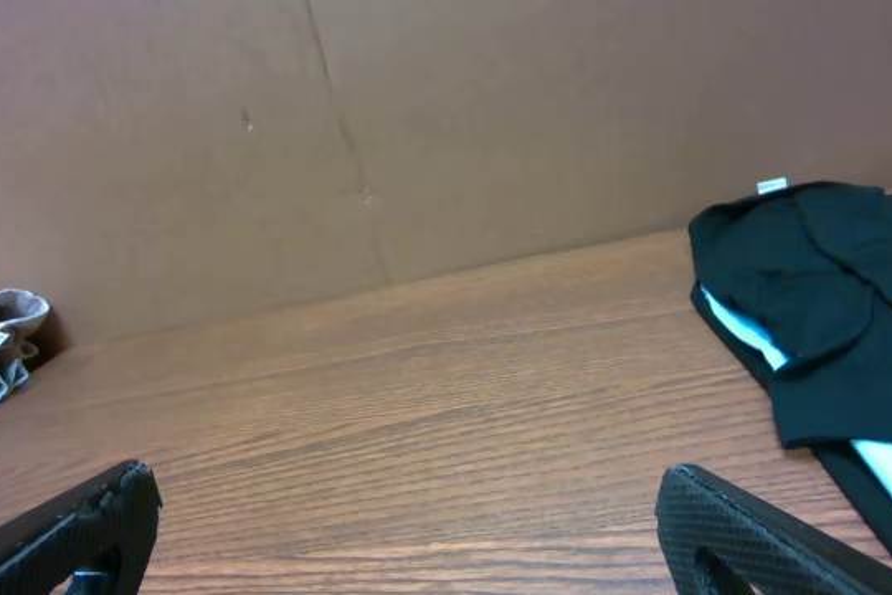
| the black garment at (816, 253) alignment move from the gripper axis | Right 302 millimetres; down 64 millimetres. |
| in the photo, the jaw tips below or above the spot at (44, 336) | Below. |
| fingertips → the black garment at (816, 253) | 431 millimetres. |
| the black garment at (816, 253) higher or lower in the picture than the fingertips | Higher. |
